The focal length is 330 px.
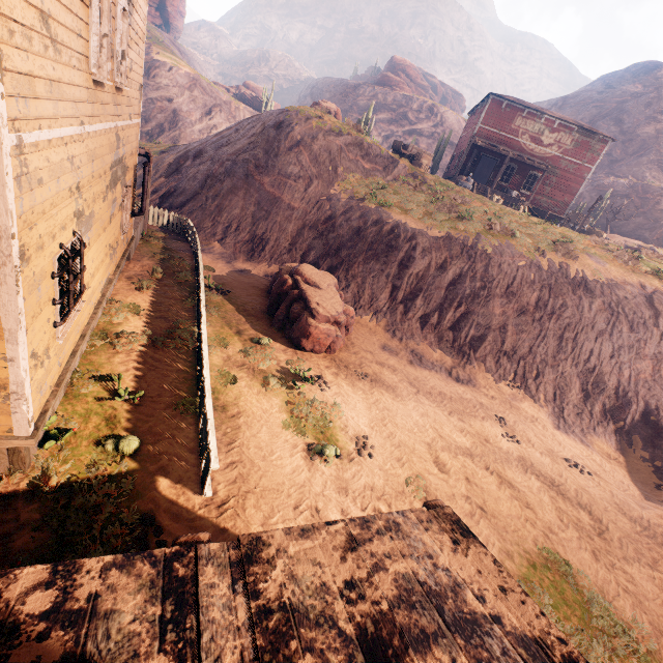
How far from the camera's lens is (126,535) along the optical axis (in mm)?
5125

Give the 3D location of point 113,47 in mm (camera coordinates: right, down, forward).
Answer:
(-4489, -5854, 6824)

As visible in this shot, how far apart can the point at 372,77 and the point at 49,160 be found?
251 ft

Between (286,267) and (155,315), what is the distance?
5.76 m

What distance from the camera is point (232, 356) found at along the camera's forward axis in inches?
388

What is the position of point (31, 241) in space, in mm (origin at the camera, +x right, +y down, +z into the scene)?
(-3778, -1129, 4176)

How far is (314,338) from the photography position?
11.2 m

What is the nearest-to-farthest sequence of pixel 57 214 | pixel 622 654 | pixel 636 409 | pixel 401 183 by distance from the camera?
pixel 57 214 → pixel 622 654 → pixel 636 409 → pixel 401 183

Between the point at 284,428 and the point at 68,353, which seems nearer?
the point at 68,353

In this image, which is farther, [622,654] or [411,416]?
[411,416]

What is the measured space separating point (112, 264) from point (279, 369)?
225 inches

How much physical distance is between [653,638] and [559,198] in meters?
30.5

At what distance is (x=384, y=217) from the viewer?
673 inches

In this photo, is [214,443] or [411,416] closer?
[214,443]

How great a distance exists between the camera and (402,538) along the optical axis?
2.34 metres

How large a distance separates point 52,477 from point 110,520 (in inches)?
45.9

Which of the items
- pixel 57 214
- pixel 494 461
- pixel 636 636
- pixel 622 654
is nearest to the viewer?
pixel 57 214

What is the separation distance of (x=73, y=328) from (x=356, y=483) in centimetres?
665

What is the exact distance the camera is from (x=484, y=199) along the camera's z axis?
2344 centimetres

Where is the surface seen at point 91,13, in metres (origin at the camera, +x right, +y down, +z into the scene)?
(-3.71, -4.92, 5.13)

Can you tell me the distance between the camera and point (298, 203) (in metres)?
18.4

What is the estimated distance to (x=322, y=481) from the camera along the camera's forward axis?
23.3 ft

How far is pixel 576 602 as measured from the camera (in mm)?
6578
